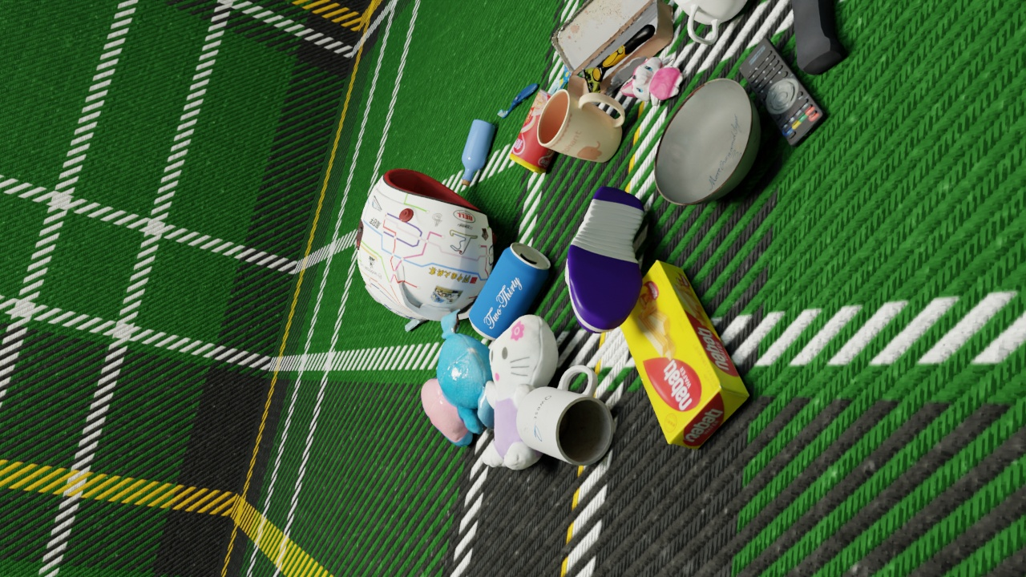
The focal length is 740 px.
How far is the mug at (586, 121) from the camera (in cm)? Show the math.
Endpoints: (540, 116), (622, 132)
Actual span ~ 12.0 cm
Apparent span = sqrt((622 - 540)**2 + (132 - 116)**2) = 84 px
Distance from the camera = focal length * actual span / apparent span = 740 * 12.0 / 84 = 105.7 cm
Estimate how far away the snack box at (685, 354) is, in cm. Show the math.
Endpoints: (643, 277), (718, 428)
Actual span ~ 18.5 cm
Apparent span = sqrt((718 - 643)**2 + (428 - 277)**2) = 169 px
Distance from the camera = focal length * actual span / apparent span = 740 * 18.5 / 169 = 81.0 cm
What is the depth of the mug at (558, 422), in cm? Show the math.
Endpoints: (516, 420), (613, 420)
Actual span ~ 12.2 cm
Apparent span = 613 - 516 = 97 px
Distance from the camera = focal length * actual span / apparent span = 740 * 12.2 / 97 = 93.1 cm
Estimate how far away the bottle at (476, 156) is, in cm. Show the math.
Endpoints: (485, 121), (465, 186)
Actual span ~ 13.7 cm
Apparent span = sqrt((485 - 465)**2 + (186 - 121)**2) = 68 px
Distance from the camera = focal length * actual span / apparent span = 740 * 13.7 / 68 = 149.1 cm
